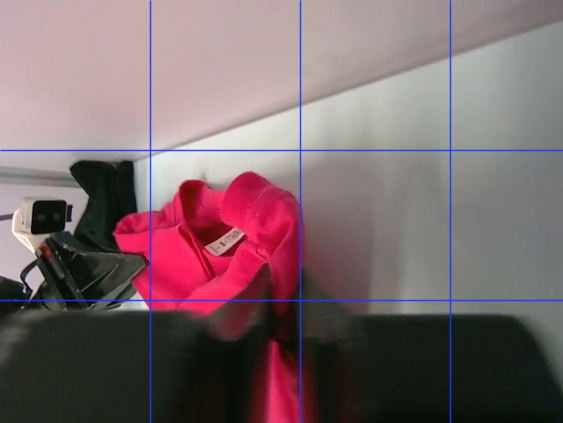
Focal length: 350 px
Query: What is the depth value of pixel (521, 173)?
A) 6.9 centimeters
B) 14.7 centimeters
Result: B
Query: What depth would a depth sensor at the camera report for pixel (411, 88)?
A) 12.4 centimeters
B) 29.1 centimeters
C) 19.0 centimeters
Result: C
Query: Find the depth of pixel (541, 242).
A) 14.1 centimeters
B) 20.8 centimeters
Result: A
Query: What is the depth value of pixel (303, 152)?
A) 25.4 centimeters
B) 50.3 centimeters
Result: A
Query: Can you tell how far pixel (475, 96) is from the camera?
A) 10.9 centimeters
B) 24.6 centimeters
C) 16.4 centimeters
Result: C
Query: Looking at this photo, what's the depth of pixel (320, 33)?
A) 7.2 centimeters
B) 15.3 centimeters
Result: B
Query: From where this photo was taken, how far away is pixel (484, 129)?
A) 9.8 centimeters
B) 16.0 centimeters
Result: B
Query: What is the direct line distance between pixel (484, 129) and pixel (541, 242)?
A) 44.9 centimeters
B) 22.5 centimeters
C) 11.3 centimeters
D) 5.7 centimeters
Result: D
